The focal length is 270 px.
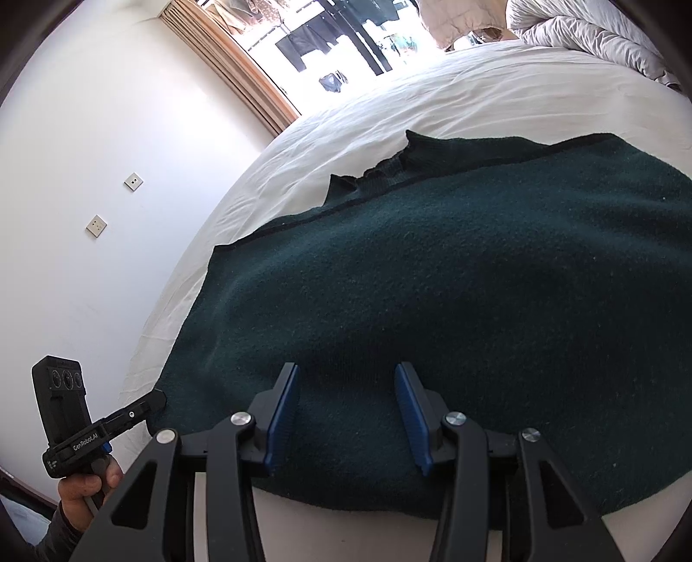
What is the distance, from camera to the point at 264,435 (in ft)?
0.240

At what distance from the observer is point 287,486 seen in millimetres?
125

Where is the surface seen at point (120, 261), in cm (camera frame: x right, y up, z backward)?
(-114.3, 19.9, -96.4)

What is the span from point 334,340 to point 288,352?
38mm

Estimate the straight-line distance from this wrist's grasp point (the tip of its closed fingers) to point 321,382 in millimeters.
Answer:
31

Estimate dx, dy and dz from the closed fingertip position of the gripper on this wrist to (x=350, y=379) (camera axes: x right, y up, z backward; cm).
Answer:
(0.1, -0.8, -1.6)

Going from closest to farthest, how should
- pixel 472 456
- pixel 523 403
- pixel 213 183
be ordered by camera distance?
pixel 472 456, pixel 523 403, pixel 213 183

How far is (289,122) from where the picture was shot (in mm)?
1982

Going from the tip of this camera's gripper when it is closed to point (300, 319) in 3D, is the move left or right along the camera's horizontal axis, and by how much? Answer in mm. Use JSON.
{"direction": "left", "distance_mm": 34}

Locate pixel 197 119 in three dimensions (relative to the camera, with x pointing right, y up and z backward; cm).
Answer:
(-111.2, 134.3, -138.8)

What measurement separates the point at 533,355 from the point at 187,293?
54.4 centimetres

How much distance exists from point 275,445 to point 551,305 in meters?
0.133

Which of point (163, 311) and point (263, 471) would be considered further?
point (163, 311)

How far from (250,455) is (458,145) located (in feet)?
0.891

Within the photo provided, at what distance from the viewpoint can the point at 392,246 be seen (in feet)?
0.572

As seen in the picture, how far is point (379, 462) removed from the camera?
4.24 inches

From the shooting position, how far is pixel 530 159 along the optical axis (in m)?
0.163

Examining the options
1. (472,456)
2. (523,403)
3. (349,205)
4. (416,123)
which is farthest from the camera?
(416,123)

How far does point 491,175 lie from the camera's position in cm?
17.5

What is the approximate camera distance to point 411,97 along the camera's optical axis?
48.5 centimetres

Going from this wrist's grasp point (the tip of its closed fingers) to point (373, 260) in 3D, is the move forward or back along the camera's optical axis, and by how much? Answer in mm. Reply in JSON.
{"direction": "forward", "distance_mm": 49}

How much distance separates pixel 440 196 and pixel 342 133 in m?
0.478

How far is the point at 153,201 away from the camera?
114.0 cm

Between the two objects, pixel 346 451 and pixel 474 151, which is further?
pixel 474 151

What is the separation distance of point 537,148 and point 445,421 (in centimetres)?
24.0

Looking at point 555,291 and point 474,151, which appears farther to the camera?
point 474,151

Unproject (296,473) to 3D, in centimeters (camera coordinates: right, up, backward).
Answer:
(-2.8, -9.6, -12.4)
